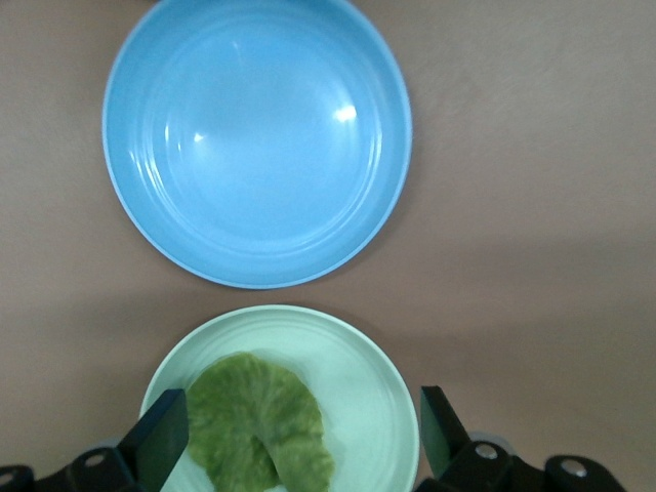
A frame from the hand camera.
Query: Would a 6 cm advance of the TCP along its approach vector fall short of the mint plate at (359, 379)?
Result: Yes.
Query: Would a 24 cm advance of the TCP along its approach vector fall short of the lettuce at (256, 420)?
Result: No.
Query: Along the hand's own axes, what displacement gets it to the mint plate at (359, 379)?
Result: Right 3.3 cm; down 5.1 cm; forward 12.1 cm.
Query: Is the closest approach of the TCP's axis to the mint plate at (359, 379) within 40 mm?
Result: No.
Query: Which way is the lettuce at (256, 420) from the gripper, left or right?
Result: left
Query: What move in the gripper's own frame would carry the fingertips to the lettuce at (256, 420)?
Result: Left 4.2 cm; down 8.0 cm; forward 11.5 cm.
